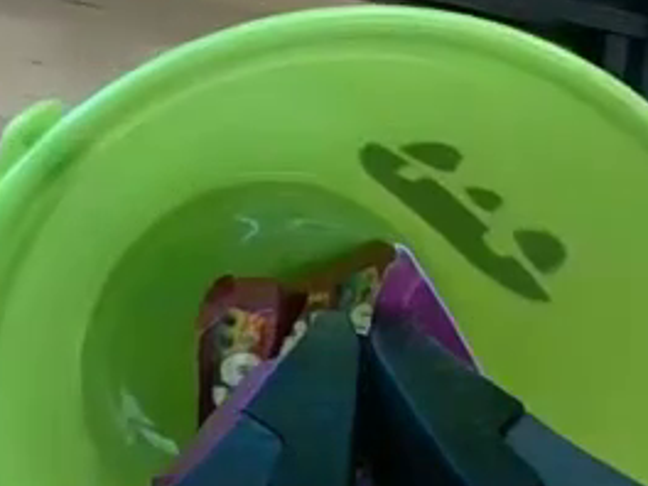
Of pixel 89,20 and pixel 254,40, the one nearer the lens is pixel 254,40.
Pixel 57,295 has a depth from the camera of 14.5cm.
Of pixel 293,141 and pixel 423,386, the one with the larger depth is pixel 293,141.
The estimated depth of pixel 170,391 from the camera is 19.6cm.
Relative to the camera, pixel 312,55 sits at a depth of 12.4cm.
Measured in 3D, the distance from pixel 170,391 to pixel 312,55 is 10.4cm.
